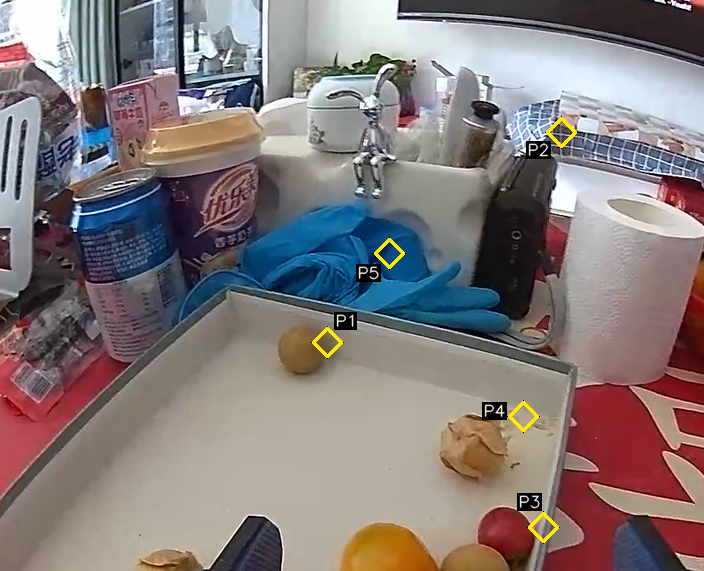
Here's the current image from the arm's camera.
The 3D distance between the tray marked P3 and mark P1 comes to 0.167 m.
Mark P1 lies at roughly 0.281 m from the camera.
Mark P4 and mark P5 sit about 0.134 m from each other.
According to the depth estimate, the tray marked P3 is 0.141 m from the camera.
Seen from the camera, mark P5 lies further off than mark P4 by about 0.080 m.
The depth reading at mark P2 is 1.406 m.
